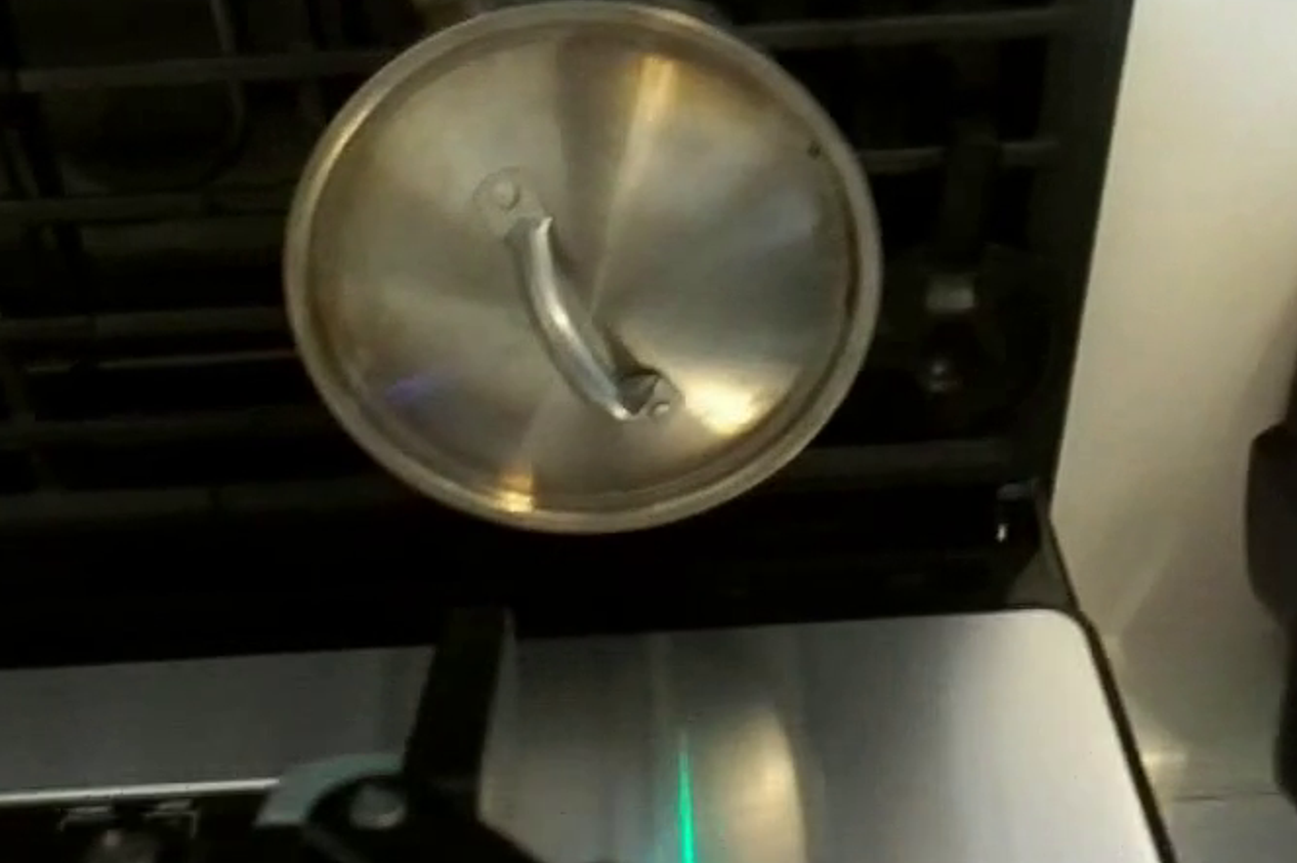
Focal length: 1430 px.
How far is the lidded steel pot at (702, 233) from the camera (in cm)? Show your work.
Actual size ≈ 16.7 cm
Edges: (311, 158), (854, 158)
Apparent size = 854 − 311 = 543 px
Depth = focal length × actual size ÷ apparent size = 1430 × 16.7 ÷ 543 = 44.0 cm
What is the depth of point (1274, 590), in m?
0.68
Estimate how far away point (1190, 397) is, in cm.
64.6
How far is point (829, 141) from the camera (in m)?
0.44
